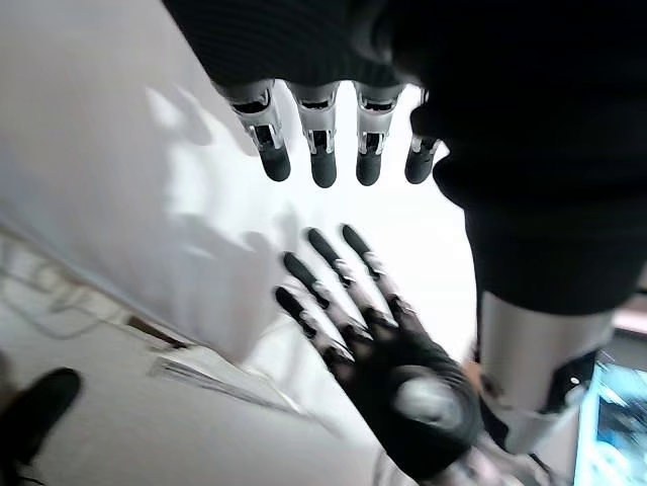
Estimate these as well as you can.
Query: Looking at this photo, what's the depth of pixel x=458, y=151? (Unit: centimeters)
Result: The camera sees pixel x=458, y=151 at a depth of 6.4 cm.
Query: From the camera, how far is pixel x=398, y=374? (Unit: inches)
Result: The depth of pixel x=398, y=374 is 7.7 in.
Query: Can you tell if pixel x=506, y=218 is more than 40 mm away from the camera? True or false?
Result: true
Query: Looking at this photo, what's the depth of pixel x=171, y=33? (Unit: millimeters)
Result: Pixel x=171, y=33 lies at roughly 237 mm from the camera.
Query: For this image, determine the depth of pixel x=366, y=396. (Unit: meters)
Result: The distance between the lens and pixel x=366, y=396 is 0.206 m.
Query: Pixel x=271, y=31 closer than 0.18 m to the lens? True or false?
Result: true
